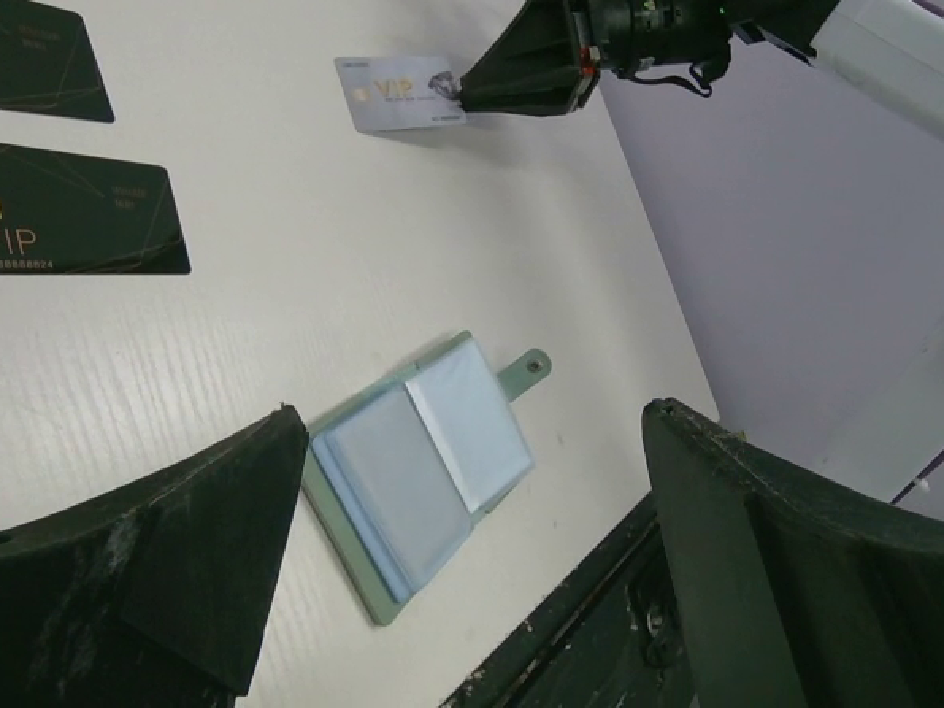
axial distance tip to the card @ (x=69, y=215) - 4.5 in
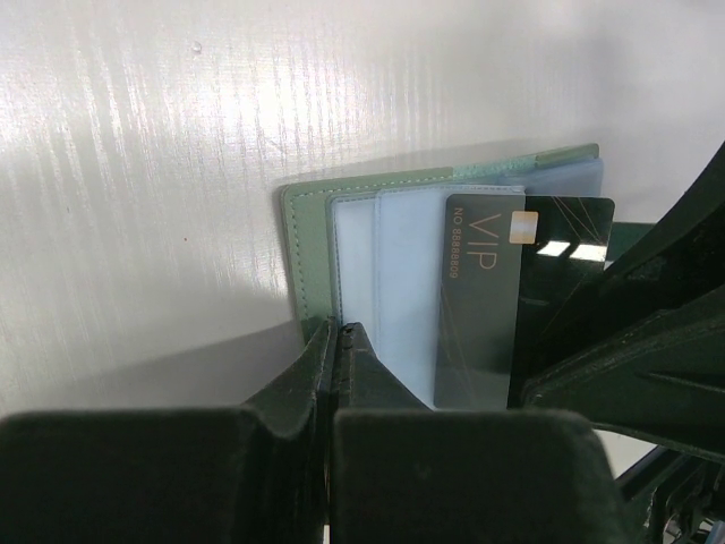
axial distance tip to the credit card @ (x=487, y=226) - 1.2 in
